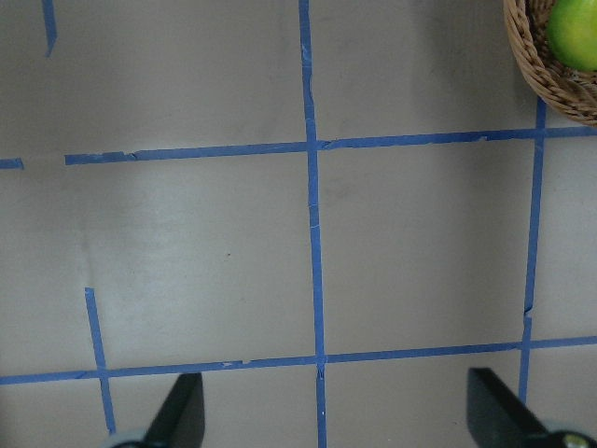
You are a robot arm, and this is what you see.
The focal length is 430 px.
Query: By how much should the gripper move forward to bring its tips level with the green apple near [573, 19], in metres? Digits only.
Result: 0.220
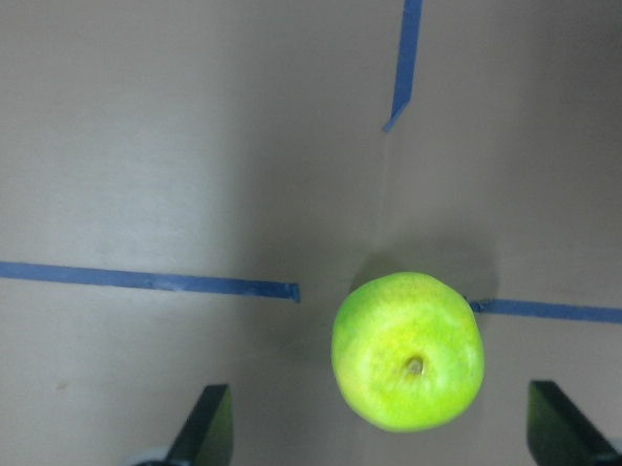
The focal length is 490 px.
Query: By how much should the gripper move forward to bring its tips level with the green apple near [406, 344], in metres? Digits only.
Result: 0.073
